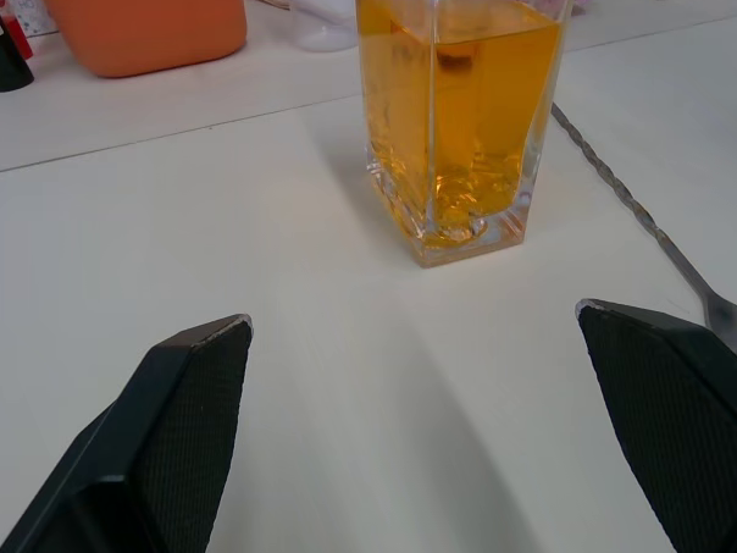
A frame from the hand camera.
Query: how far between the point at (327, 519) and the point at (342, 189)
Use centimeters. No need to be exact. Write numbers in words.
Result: Seventeen centimetres.
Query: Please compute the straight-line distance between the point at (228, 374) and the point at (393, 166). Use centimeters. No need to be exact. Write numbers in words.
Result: Seventeen centimetres.
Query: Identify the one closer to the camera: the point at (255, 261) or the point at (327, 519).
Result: The point at (327, 519).
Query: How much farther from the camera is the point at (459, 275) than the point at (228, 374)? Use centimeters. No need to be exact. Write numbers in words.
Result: Twelve centimetres.
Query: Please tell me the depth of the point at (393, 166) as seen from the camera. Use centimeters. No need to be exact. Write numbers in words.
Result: Twenty-three centimetres.
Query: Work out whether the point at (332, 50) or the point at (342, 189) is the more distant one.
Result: The point at (332, 50).
